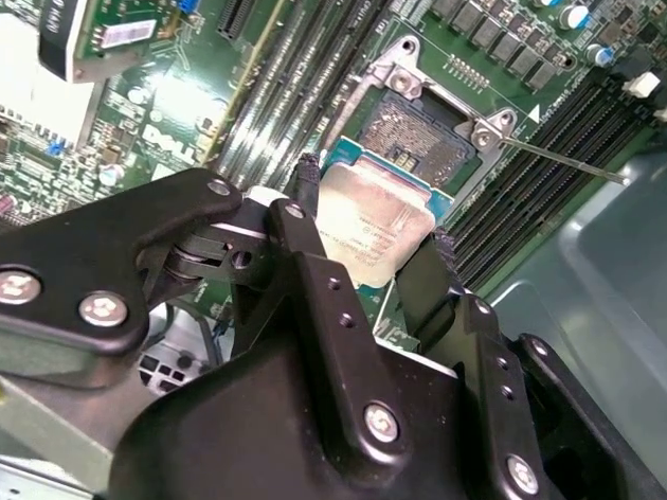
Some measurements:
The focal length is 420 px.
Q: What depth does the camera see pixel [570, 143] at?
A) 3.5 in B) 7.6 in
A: B
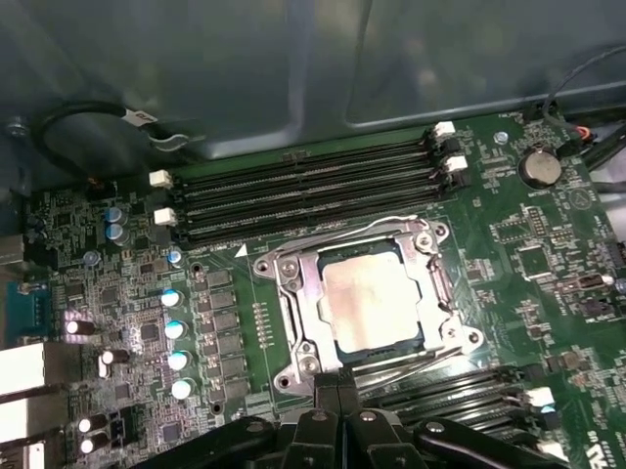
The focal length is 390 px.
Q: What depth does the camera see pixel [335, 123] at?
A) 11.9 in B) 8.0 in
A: B
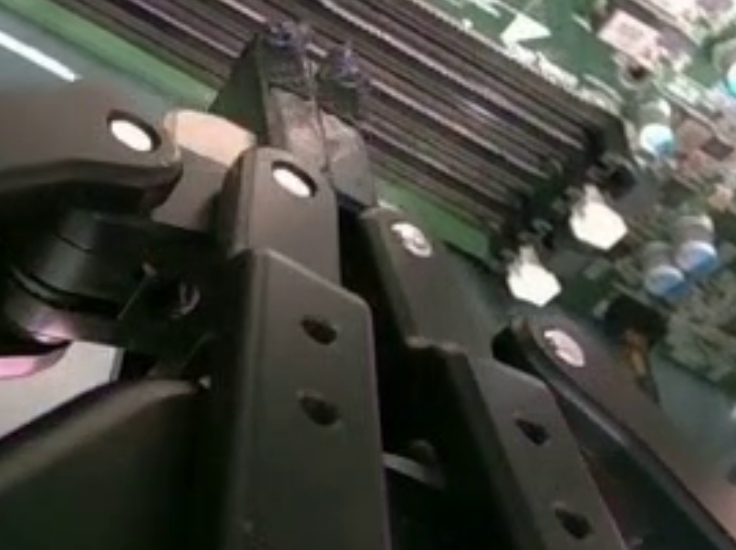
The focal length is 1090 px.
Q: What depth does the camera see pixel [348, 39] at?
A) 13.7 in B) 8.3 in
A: B
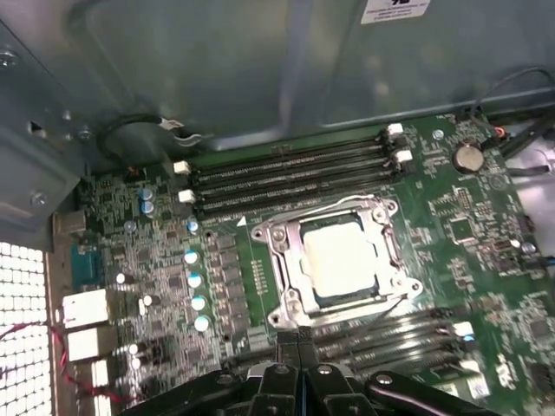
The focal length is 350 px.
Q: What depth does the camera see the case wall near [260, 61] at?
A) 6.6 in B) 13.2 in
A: A
